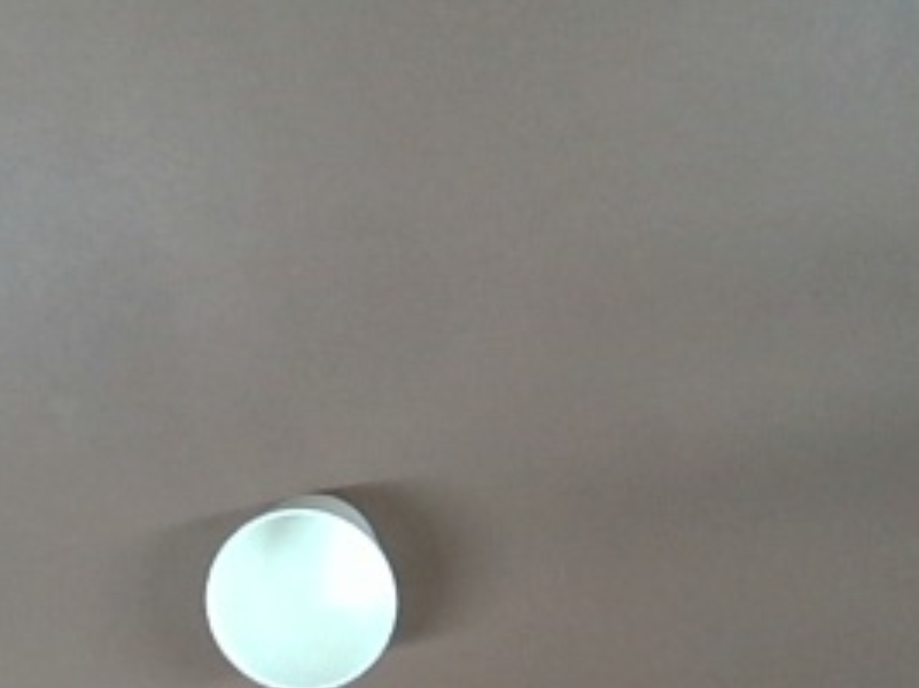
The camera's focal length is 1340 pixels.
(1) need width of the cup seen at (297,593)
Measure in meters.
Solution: 0.079 meters
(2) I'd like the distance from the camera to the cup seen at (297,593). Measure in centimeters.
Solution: 54.4 centimeters
